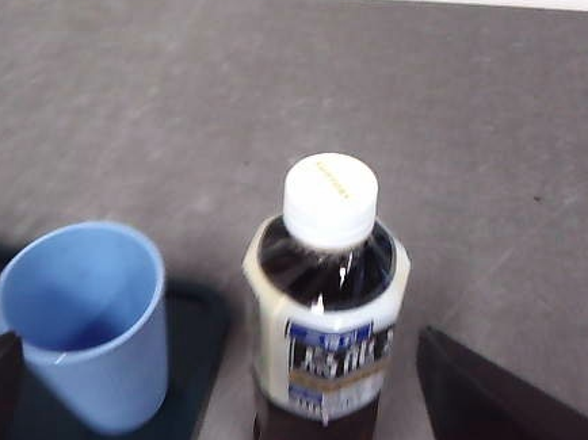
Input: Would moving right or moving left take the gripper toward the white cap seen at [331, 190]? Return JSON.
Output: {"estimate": "right"}
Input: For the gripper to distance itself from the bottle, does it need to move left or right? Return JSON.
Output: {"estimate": "left"}
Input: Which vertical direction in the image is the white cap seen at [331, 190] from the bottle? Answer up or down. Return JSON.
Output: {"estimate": "up"}
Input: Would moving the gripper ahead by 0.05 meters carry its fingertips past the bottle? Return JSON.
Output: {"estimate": false}
